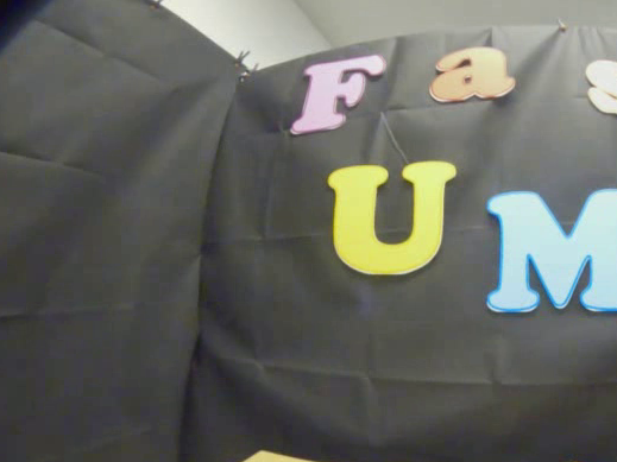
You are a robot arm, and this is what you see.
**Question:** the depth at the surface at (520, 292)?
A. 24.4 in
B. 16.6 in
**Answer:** A

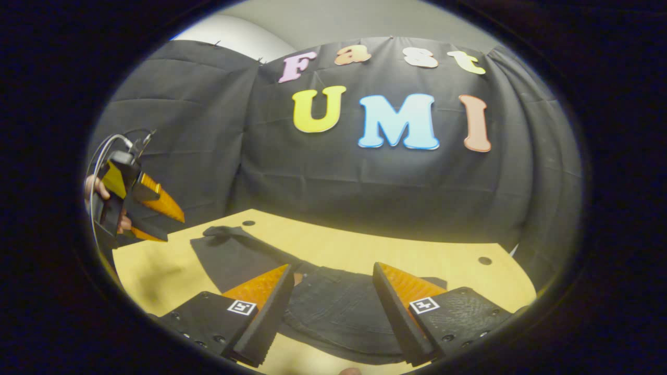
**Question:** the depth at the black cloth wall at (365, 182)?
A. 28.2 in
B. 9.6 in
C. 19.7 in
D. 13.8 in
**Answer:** A

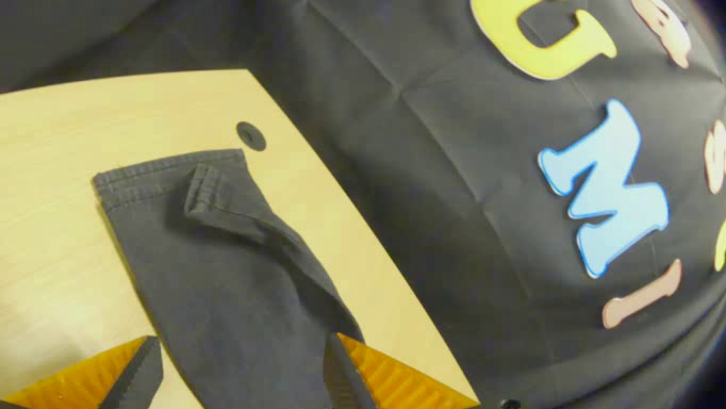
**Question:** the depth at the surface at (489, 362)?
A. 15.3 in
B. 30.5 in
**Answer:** B

